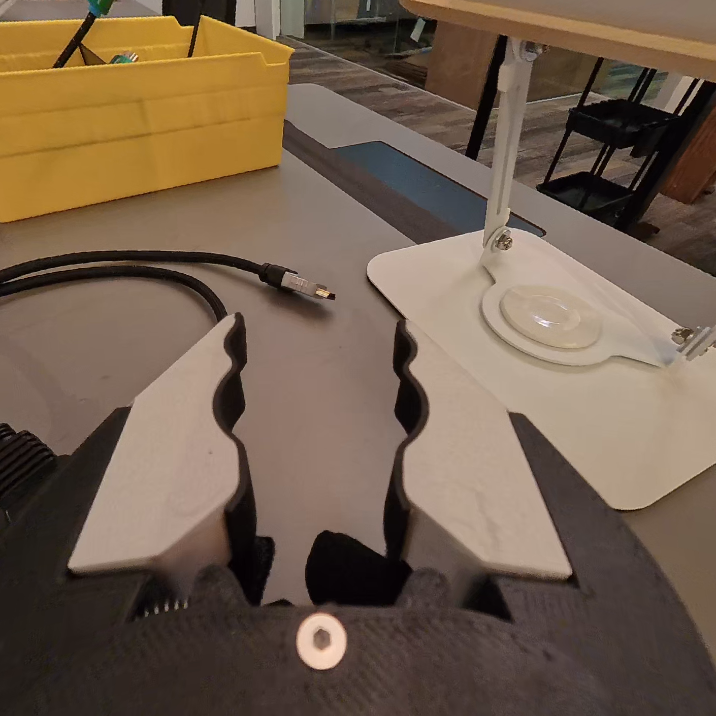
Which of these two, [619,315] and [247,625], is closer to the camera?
[247,625]

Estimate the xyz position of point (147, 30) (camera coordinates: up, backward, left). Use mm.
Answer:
(368, -440, 237)

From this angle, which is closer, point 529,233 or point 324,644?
point 324,644

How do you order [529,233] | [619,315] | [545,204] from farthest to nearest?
[545,204] → [529,233] → [619,315]

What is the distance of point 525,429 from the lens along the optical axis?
91 millimetres

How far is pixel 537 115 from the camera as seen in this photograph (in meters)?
3.092

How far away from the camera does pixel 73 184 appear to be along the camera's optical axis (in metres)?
0.323

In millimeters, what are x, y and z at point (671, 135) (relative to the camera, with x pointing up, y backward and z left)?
(755, -1502, -1053)

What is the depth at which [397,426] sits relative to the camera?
21.9 cm

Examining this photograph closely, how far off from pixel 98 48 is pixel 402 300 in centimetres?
45.2

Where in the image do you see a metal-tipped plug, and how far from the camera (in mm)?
(300,285), 268 mm

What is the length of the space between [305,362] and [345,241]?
0.144 m

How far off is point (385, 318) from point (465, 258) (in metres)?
0.101

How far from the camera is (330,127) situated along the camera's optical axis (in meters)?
0.540

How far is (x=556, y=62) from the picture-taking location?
3.196 metres

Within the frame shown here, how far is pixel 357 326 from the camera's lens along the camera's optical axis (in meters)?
0.270

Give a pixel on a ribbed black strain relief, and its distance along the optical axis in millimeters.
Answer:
(14, 459), 146 millimeters

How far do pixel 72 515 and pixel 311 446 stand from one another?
14.3 centimetres

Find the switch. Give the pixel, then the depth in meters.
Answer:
[16,492], 0.139 meters

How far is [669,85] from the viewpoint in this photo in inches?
125.53
